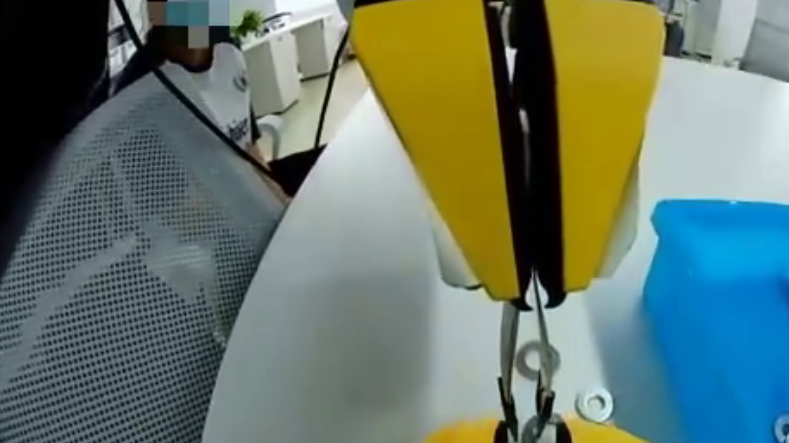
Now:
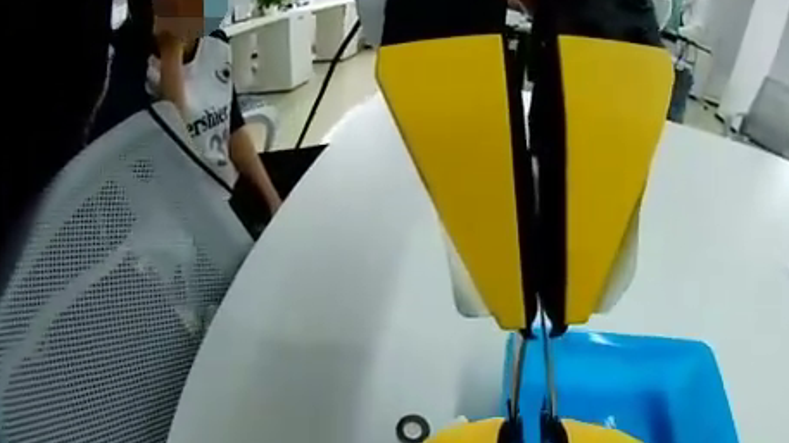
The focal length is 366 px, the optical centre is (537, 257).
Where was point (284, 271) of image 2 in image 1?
[332, 226]
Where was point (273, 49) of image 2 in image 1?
[259, 73]
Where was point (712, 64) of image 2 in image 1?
[699, 16]
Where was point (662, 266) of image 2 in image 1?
[733, 171]
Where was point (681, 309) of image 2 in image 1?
hidden
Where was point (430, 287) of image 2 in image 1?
hidden
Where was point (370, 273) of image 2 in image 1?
hidden
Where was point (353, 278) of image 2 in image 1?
[419, 216]
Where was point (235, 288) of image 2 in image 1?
[274, 256]
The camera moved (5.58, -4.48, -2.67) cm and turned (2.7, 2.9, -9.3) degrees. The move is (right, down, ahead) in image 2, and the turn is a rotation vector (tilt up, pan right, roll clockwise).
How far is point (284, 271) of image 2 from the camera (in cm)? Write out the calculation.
Match in image 1: (332, 226)
Lens distortion: too large to triangulate
Estimated depth ≈ 23.9 cm
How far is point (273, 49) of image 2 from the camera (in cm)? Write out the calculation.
Match in image 1: (259, 73)
Lens distortion: too large to triangulate
Estimated depth ≈ 210.3 cm
